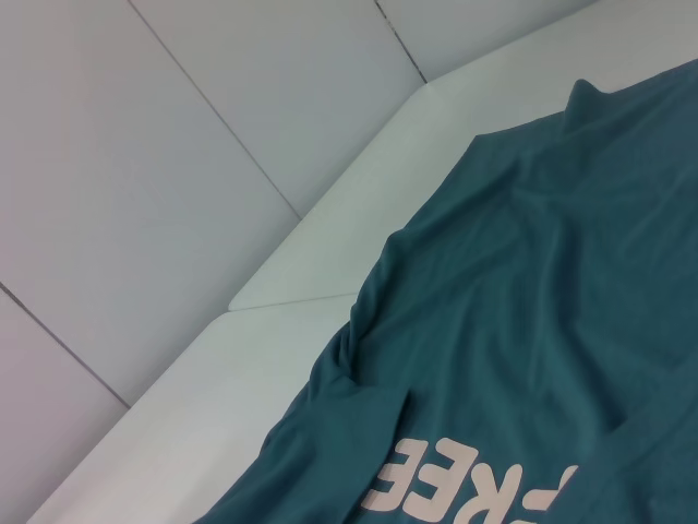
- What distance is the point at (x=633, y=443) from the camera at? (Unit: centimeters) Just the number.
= 32.3
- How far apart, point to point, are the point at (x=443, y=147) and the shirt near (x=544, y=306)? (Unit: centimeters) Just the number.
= 46.3
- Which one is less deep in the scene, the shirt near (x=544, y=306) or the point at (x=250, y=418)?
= shirt near (x=544, y=306)
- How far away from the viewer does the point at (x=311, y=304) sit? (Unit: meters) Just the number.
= 0.741
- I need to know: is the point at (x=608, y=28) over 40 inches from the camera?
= No
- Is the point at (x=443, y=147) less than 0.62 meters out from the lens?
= No
